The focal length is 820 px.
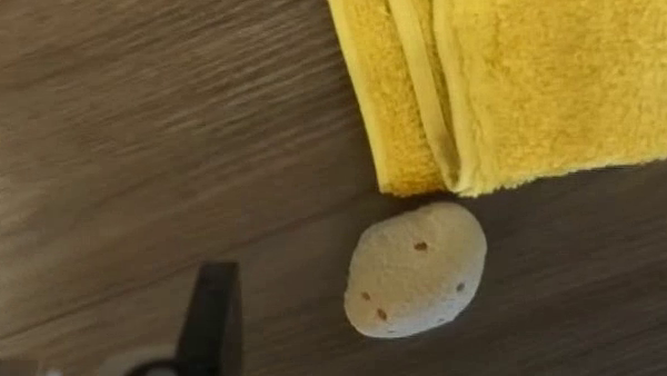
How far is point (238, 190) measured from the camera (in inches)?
11.56

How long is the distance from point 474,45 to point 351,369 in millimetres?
136

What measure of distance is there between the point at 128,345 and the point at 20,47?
4.68 inches

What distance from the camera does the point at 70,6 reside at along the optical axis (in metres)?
0.270

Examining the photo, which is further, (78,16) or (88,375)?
(88,375)

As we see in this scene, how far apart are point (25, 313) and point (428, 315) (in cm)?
15.4

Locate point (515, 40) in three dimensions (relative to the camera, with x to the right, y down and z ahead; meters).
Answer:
(0.059, -0.048, 0.265)

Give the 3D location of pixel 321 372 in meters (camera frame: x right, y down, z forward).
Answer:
(-0.005, 0.073, 0.322)

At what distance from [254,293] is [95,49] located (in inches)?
4.14

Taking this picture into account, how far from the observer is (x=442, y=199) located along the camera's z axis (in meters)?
0.292

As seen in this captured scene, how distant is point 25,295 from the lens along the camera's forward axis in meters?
0.311

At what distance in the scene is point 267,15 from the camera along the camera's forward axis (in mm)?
270

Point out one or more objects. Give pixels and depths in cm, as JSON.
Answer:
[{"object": "potato", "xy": [415, 271], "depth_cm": 28.7}]

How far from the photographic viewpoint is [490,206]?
0.964 ft

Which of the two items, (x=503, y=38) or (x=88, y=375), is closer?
(x=503, y=38)

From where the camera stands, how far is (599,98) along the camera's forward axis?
264 mm

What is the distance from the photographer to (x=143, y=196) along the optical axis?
0.295 meters
